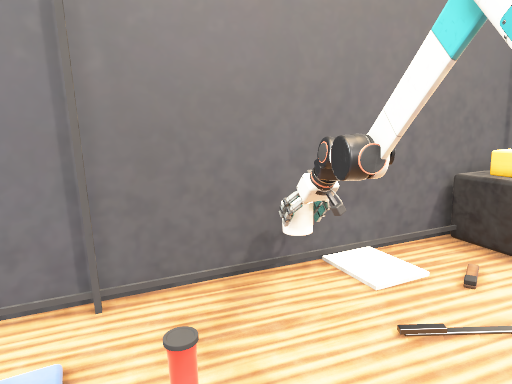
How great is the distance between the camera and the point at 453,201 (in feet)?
4.411

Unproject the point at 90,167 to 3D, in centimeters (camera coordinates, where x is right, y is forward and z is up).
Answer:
(-42.3, 91.7, 6.3)

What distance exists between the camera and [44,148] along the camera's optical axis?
87.3cm

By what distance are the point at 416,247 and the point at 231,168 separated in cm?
74.3

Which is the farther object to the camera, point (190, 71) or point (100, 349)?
point (190, 71)

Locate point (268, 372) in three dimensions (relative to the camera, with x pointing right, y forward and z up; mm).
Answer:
(23, 673, -338)

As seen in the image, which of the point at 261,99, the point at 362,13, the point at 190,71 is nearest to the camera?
the point at 190,71

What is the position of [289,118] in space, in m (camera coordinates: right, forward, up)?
(0.102, 1.096, 0.225)

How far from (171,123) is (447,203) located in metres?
1.088

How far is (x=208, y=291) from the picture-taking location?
39.86 inches

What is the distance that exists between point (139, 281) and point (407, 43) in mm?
1145

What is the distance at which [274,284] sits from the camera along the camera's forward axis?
40.94 inches

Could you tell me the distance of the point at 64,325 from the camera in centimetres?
86.4

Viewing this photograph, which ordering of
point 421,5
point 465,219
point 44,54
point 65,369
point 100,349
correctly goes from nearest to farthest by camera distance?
1. point 65,369
2. point 100,349
3. point 44,54
4. point 421,5
5. point 465,219

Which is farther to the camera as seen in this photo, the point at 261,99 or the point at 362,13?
the point at 362,13

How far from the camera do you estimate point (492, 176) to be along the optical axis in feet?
4.052

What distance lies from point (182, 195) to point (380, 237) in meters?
0.736

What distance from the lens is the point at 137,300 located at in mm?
976

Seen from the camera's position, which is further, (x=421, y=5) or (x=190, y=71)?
(x=421, y=5)

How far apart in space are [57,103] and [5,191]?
24.4cm

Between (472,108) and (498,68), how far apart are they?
19.3 centimetres

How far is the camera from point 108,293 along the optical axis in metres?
0.919

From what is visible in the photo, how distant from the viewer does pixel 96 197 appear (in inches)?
36.75
